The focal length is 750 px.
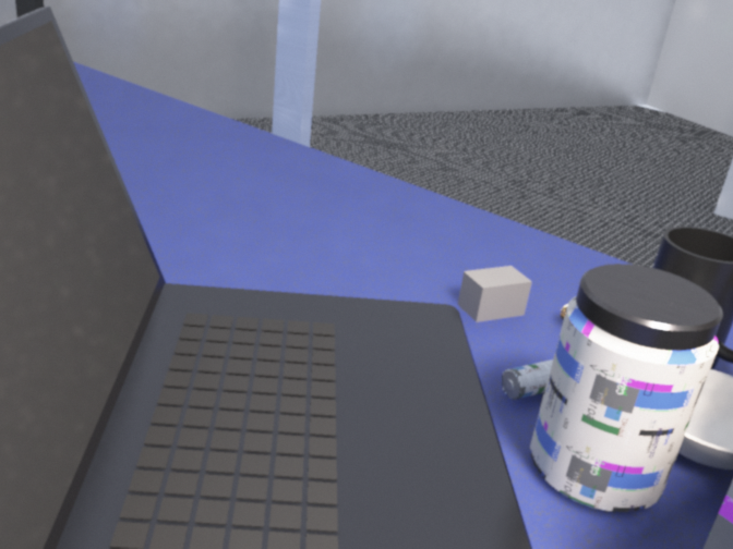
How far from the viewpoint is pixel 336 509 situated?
1.308ft

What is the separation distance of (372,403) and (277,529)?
125mm

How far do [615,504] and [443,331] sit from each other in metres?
0.188

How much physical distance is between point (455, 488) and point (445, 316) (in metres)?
0.195

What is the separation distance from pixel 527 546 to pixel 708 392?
216 mm

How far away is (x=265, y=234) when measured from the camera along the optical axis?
72.8 cm

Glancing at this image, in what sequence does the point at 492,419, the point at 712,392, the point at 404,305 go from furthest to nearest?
the point at 404,305, the point at 712,392, the point at 492,419

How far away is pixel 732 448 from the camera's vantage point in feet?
1.648

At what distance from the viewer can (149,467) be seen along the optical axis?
410mm

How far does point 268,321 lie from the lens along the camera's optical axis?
22.03 inches

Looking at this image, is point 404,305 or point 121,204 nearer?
point 121,204

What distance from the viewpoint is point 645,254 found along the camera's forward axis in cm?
272.8

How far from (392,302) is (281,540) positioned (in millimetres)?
267

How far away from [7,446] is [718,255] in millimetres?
522

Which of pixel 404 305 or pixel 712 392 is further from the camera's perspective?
pixel 404 305

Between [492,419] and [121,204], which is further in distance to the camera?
[121,204]

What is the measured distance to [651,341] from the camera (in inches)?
15.24

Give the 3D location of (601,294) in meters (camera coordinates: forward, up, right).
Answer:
(0.406, -0.011, 0.124)

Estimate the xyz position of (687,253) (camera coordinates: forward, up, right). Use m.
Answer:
(0.556, 0.015, 0.230)

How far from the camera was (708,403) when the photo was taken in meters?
0.533

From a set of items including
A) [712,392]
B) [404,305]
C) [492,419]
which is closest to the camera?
[492,419]

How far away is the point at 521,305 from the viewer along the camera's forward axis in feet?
2.079

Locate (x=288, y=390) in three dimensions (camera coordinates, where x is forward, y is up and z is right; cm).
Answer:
(48.7, -7.5, -5.1)
